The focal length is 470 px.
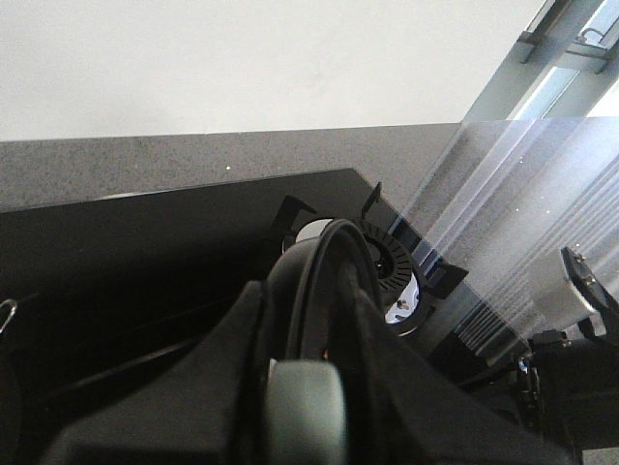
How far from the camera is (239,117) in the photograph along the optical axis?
0.659m

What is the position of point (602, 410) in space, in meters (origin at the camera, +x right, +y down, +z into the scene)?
(0.163, 0.111, 0.267)

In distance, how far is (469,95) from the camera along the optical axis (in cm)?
102.6

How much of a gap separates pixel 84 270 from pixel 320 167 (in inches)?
15.26

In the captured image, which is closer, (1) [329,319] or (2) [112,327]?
(1) [329,319]

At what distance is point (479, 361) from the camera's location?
51.3cm

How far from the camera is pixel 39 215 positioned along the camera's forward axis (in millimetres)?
436

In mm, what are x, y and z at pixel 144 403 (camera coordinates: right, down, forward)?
(-23, 27, 66)

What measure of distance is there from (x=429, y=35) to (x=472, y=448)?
2.645 ft

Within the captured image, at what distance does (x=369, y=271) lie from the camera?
0.681ft

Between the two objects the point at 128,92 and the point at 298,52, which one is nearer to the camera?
the point at 128,92

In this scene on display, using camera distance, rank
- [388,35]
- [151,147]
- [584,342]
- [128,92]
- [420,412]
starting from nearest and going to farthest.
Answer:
[420,412] → [584,342] → [128,92] → [151,147] → [388,35]

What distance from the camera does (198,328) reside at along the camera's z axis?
15.89 inches

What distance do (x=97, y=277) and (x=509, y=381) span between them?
1.076 ft

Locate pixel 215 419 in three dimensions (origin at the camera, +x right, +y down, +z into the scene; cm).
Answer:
(-1.2, 2.7, 6.2)

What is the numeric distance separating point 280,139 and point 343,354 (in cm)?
63.9

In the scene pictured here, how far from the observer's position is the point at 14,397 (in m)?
0.307

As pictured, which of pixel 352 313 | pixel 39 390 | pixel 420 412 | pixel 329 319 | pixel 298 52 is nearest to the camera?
pixel 420 412

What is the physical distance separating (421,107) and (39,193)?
70.0 centimetres

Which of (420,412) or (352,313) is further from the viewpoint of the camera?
(352,313)

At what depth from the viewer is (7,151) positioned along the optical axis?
484 millimetres

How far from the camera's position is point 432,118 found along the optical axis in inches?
39.53

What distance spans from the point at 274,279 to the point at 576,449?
22.5 cm
